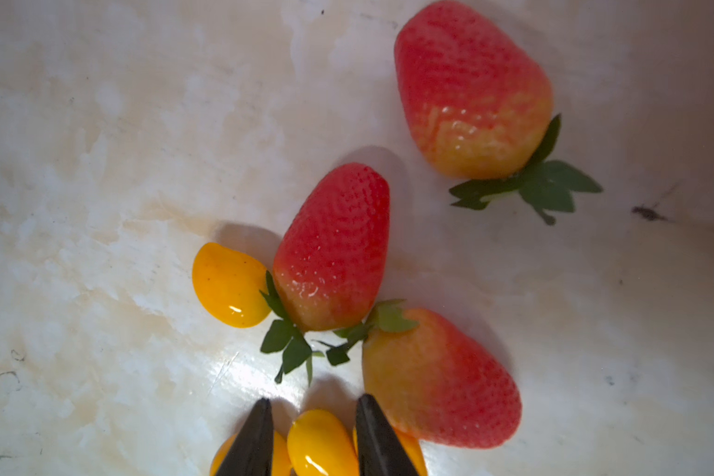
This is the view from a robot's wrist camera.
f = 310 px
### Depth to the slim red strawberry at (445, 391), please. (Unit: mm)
103

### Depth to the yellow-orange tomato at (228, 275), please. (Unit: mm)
124

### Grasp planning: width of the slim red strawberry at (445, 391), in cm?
3.9

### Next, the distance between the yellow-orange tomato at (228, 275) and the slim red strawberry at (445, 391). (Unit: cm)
8.7

